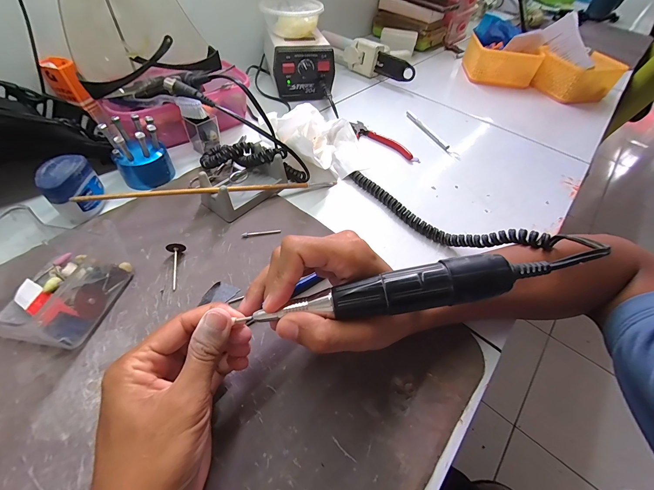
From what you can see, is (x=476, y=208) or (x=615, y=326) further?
(x=476, y=208)

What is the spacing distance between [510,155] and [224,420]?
0.530 m

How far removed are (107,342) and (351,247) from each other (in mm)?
219

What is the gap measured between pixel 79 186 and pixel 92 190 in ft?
0.056

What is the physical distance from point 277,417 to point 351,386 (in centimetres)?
6.0

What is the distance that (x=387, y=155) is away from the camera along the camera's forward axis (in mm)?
454

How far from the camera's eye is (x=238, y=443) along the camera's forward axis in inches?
8.12

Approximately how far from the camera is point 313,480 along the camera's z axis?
0.196 m

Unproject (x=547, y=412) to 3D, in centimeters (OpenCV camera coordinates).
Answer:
(74.7, 56.7, 100.0)

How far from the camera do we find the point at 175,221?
13.06 inches

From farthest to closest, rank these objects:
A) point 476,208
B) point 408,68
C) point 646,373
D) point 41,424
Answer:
point 408,68, point 476,208, point 646,373, point 41,424

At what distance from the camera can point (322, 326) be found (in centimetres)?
17.3

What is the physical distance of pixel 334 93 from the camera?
631mm

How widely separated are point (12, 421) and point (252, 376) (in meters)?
0.163

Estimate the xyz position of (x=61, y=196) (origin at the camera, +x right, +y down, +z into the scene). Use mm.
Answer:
(-263, -49, 292)

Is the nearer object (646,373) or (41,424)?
(41,424)

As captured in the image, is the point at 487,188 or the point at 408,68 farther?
the point at 408,68

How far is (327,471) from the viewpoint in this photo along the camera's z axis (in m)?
0.200

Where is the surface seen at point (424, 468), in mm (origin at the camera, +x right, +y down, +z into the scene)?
(68, 154, 204)

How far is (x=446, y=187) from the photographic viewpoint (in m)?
0.407

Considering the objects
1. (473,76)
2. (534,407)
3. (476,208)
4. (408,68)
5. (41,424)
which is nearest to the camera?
(41,424)

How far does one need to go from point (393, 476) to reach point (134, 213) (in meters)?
0.353

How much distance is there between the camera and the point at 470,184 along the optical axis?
0.412 meters
